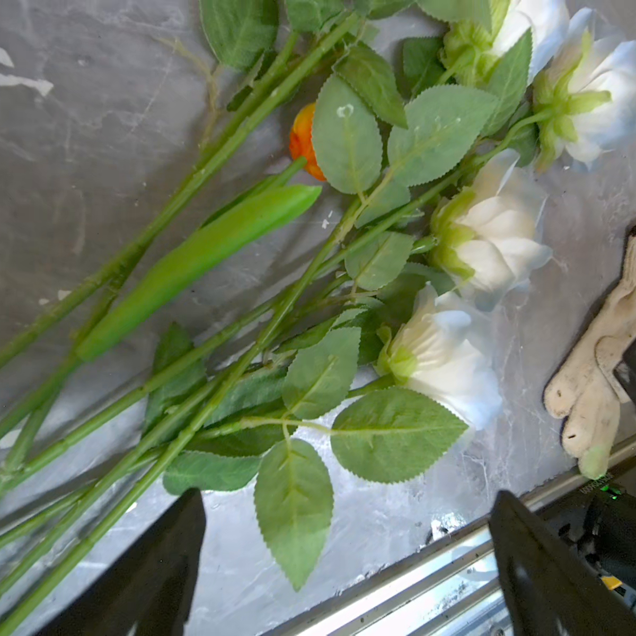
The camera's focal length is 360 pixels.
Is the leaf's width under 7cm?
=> Yep.
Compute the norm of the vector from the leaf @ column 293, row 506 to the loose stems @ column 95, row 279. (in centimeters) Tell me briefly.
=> Straight line: 12.3cm.
